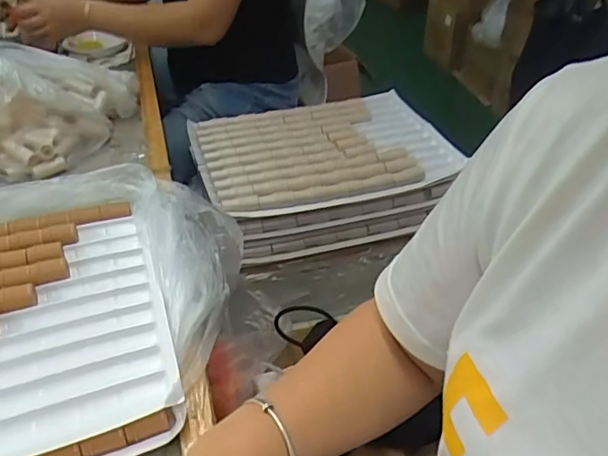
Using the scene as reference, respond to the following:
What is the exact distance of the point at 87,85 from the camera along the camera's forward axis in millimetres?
836

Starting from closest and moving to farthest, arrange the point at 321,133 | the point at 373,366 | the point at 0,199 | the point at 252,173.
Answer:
the point at 373,366 → the point at 0,199 → the point at 252,173 → the point at 321,133

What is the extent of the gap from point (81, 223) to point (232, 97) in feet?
2.007

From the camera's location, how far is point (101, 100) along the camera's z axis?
847 millimetres

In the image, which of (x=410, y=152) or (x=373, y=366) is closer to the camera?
(x=373, y=366)

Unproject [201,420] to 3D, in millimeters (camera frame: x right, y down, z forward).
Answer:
(-84, 158, 432)

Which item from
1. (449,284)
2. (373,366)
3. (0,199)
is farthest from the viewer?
(0,199)

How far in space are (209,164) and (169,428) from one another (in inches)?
21.47

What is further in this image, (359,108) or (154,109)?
(359,108)

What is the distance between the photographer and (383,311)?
392mm

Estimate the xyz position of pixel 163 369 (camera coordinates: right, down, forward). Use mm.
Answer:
(-121, 121, 450)

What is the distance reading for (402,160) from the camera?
3.015 ft

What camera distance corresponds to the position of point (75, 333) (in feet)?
1.580

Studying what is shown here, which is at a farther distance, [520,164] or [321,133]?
[321,133]

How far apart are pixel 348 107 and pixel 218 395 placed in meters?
0.632

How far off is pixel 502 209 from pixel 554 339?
6.5 cm

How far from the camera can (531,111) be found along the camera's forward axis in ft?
0.856

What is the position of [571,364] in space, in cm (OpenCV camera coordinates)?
(10.8, 5.5, 21.9)

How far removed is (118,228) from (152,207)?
0.054m

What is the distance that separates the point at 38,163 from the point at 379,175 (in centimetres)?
52.7

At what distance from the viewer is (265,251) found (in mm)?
879

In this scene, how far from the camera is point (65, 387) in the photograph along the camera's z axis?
43.6 centimetres

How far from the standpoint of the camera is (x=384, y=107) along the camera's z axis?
42.63 inches
